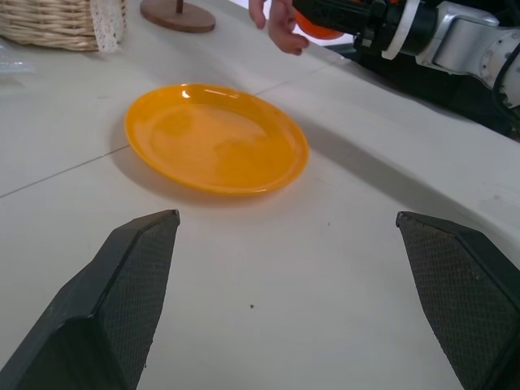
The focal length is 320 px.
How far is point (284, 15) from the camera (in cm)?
35.0
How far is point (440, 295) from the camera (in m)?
0.08
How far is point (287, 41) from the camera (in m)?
0.37
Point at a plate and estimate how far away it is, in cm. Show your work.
Pixel: (214, 138)
Endpoints: (126, 117), (305, 161)
Size in the image = √((305 − 126)² + (161 − 117)²) = 184 px
Physical size ≈ 18.5 cm
Depth = focal length × physical size ÷ size in the image = 320 × 18.5 ÷ 184 = 32.2 cm
